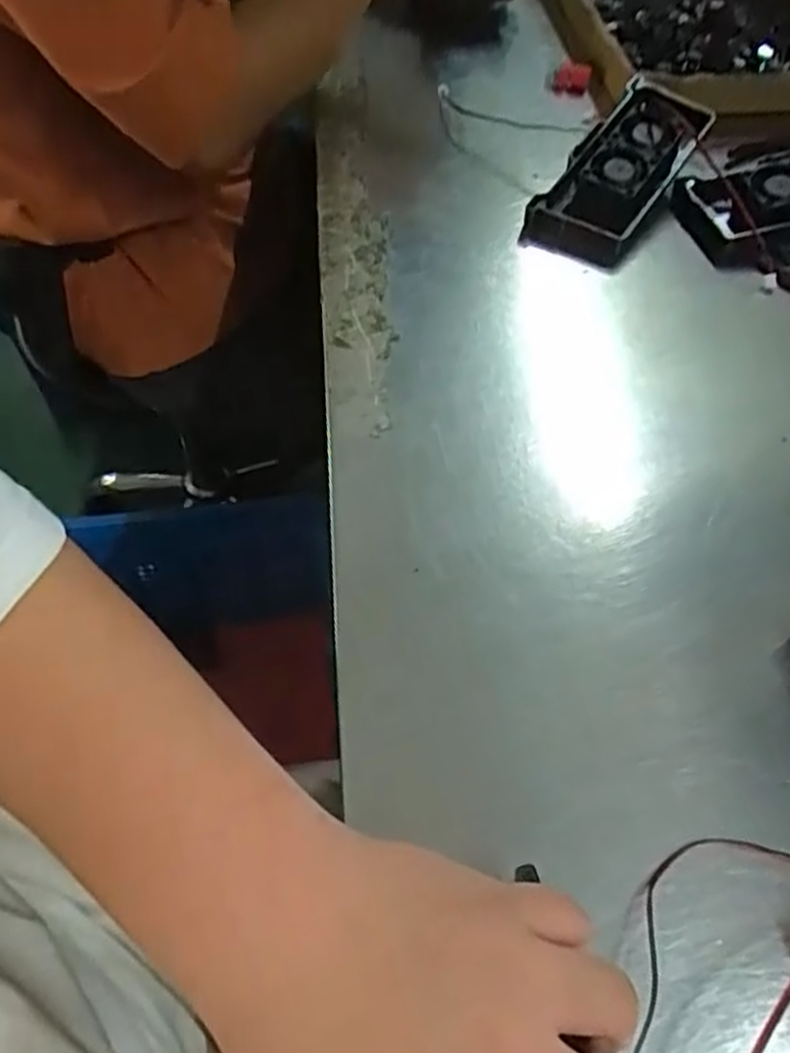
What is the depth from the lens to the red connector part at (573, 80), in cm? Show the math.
Edges: (552, 78), (591, 78)
Actual span across the view ≈ 3.1 cm
Span in pixels = 591 − 552 = 39 px
Focal length ≈ 760 px
Distance from the camera = focal length × actual span / span in pixels = 760 × 3.1 / 39 = 60.4 cm
